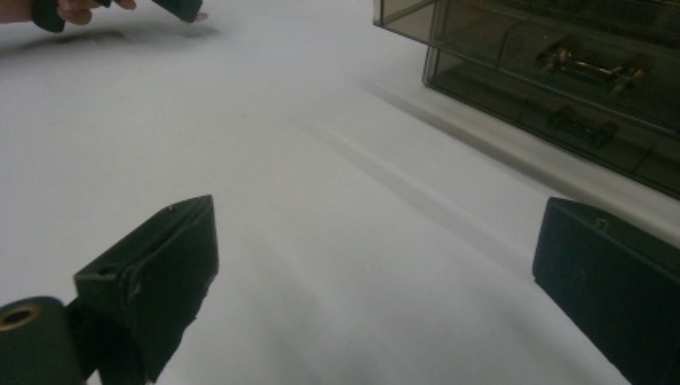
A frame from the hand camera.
(1) Depth-wise, which is further back, pixel x=204, y=151 or pixel x=165, y=241?
Solution: pixel x=204, y=151
(2) I wonder if pixel x=111, y=93 is further away from the camera than pixel x=186, y=32.
Solution: no
(3) When you look at this photo, can you tell me which of the two, pixel x=324, y=135 or pixel x=536, y=363, is positioned farther away from the camera that took it?
Solution: pixel x=324, y=135
